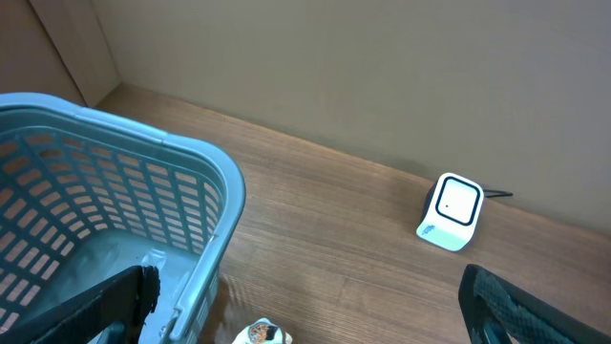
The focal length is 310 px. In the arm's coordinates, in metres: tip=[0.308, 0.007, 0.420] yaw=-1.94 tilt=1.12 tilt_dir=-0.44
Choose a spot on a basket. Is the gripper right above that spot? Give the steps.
Basket: at (121, 191)
Where the gripper would land: below the image
Offset right in the image ≈ -0.209 m
Offset up in the image ≈ 0.200 m
Image right, in the arm's axes = (cos(yaw), sin(yaw)) = (cos(-1.94), sin(-1.94)) = (-0.361, -0.933)
Image up, in the arm's axes = (-sin(yaw), cos(yaw)) = (0.933, -0.361)
Move = offset right × image right + offset up × image up = -0.209 × (-0.361, -0.933) + 0.200 × (0.933, -0.361) = (0.262, 0.123) m
Target = tip + move = (0.308, 0.007) + (0.262, 0.123) = (0.570, 0.130) m
Length of the move = √(0.262² + 0.123²) = 0.289 m
Lined up (within 0.02 m)? 0.289 ≥ 0.02, so no
